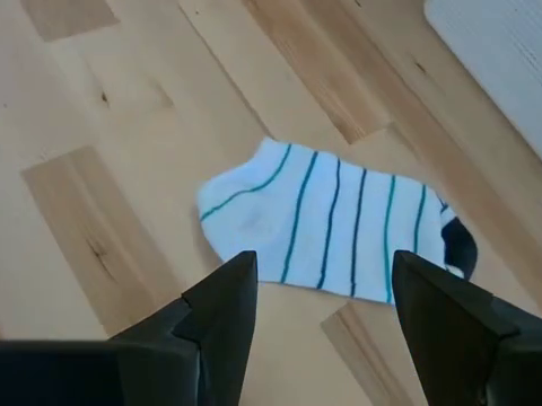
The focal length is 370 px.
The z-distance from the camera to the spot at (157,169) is 8.5 in.
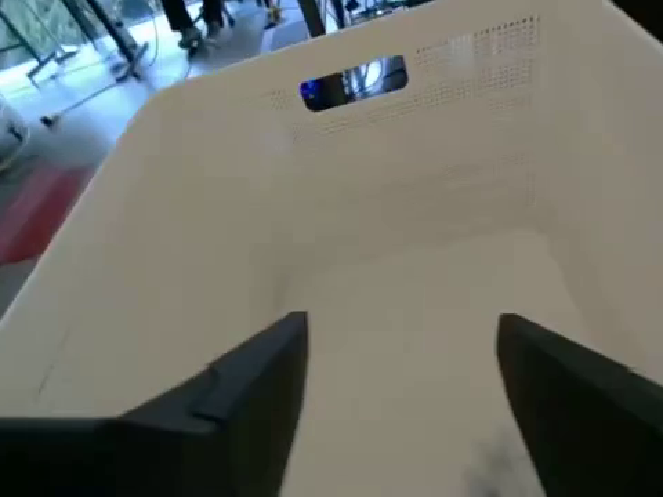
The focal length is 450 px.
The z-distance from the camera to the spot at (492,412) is 10.9 in.
